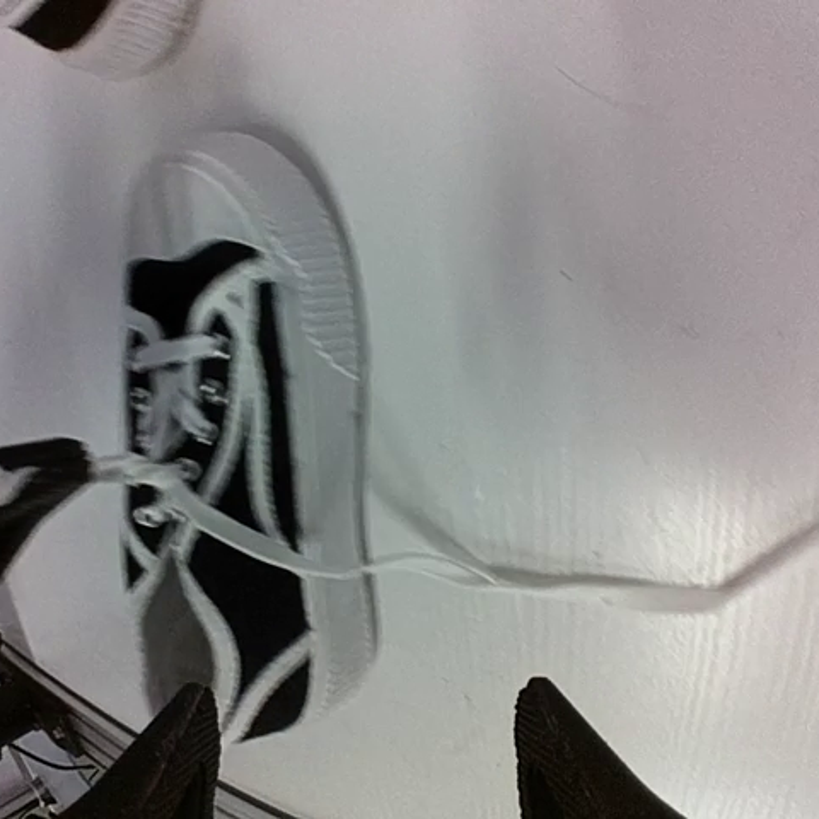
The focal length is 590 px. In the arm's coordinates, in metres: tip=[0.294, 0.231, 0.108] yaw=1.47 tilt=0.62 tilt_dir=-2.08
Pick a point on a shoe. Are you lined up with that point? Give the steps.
Shoe: at (246, 357)
Spot straight below the gripper: (562, 501)
Error right in the image: about -0.093 m
Error up in the image: about 0.046 m
Image right, in the arm's axes = (cos(yaw), sin(yaw)) = (cos(1.47), sin(1.47)) = (0.101, 0.995)
Image up, in the arm's axes = (-sin(yaw), cos(yaw)) = (-0.995, 0.101)
Move = error right * image right + error up * image up = -0.093 * (0.101, 0.995) + 0.046 * (-0.995, 0.101) = (-0.055, -0.088) m
Goal = tip + move = (0.294, 0.231) + (-0.055, -0.088) = (0.239, 0.143) m
Distance to move = sqrt((-0.055)^2 + (-0.088)^2) = 0.104 m
Lined up (within 0.02 m)? 0.104 >= 0.02, so no
